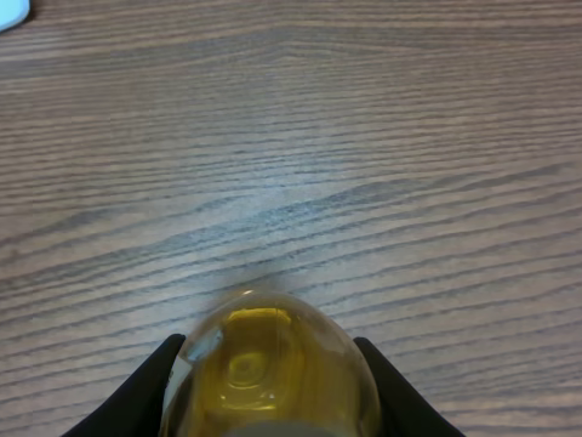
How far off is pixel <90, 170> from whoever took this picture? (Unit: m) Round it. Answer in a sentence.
It's 0.21 metres away.
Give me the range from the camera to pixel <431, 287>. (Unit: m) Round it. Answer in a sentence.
The camera is 0.22 metres from pixel <431, 287>.
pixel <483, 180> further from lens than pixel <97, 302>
yes
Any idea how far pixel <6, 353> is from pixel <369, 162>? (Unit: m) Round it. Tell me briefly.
0.22 metres
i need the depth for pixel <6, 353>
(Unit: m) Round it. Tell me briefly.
Close to 0.19 metres.
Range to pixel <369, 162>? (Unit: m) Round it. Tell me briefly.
Roughly 0.23 metres from the viewpoint.
